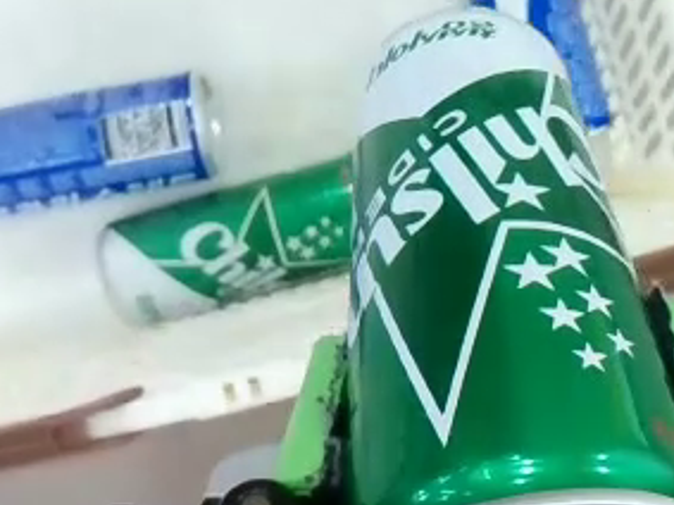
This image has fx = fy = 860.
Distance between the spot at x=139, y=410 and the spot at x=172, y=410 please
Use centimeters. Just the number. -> 1.0
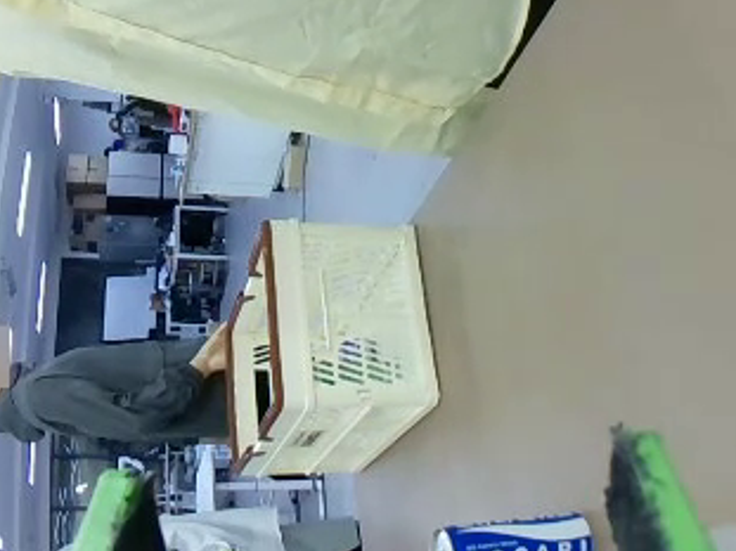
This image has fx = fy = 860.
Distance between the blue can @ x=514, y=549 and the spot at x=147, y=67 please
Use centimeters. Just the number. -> 55.6
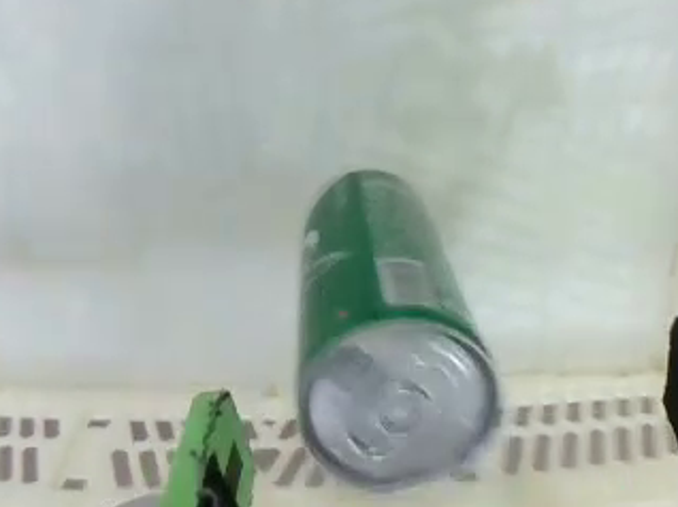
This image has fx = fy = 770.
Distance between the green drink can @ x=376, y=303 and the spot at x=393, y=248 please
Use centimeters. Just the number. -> 3.6
